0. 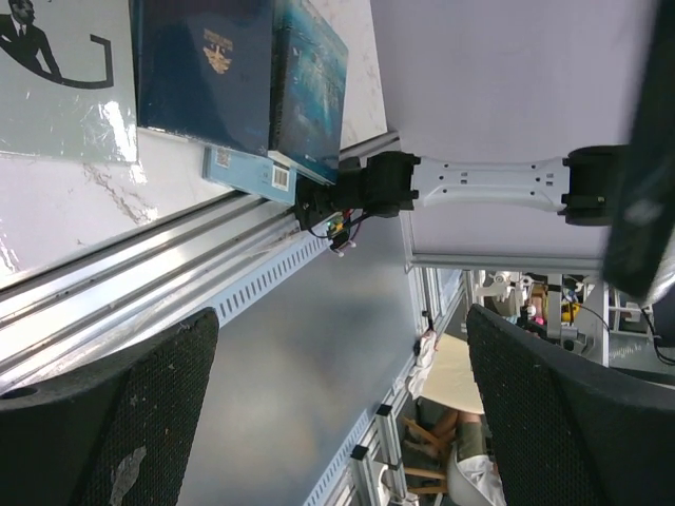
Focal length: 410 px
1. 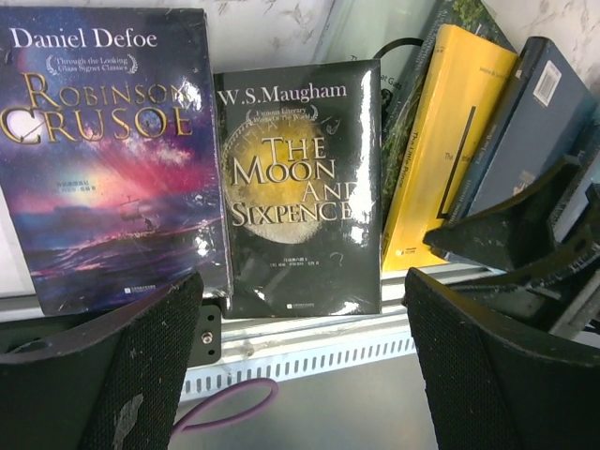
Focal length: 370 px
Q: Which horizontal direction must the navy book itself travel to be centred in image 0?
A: right
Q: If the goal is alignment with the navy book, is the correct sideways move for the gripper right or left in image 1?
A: left
